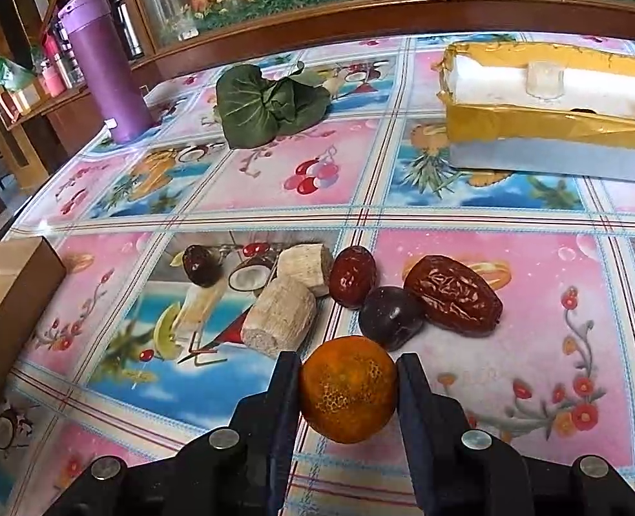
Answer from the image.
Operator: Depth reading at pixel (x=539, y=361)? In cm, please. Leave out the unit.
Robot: 14.4
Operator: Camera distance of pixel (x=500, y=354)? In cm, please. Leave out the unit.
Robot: 15.2
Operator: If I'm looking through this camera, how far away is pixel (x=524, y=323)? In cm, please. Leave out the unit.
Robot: 15.9
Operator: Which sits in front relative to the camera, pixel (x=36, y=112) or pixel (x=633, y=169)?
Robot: pixel (x=633, y=169)
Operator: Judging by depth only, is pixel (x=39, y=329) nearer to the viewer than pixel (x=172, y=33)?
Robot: yes
